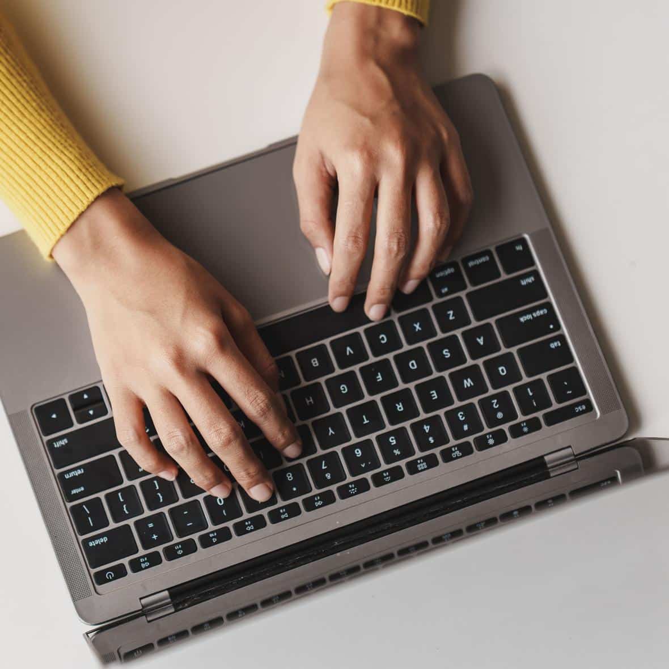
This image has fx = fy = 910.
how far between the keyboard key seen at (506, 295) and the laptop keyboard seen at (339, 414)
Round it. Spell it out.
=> eleven centimetres
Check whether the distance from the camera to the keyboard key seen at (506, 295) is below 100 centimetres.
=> yep
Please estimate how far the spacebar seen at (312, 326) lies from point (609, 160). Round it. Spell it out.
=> nineteen centimetres
